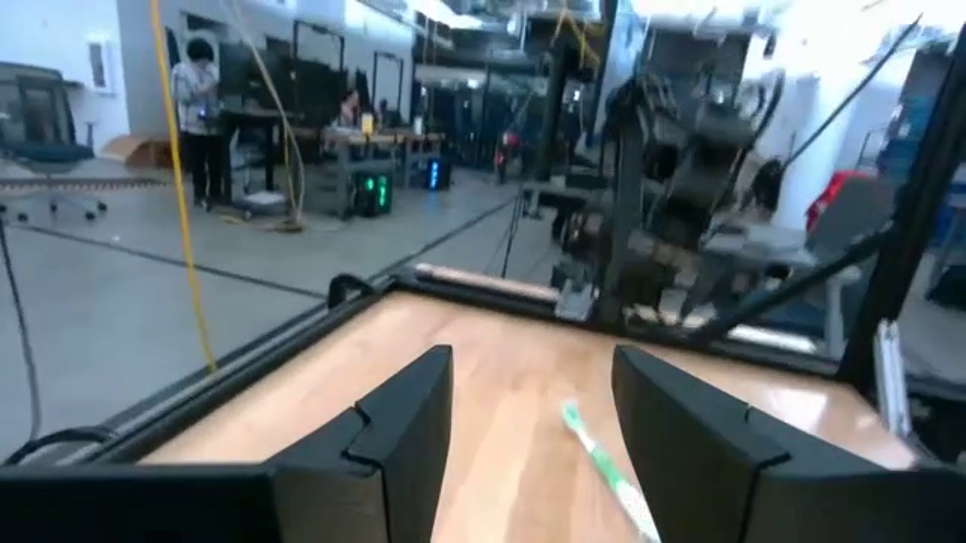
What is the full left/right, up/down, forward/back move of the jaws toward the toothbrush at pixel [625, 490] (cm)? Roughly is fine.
Right: 11cm; down: 27cm; forward: 25cm

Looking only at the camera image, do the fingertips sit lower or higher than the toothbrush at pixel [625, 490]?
Higher

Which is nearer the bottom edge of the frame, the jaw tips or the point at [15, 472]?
The point at [15, 472]

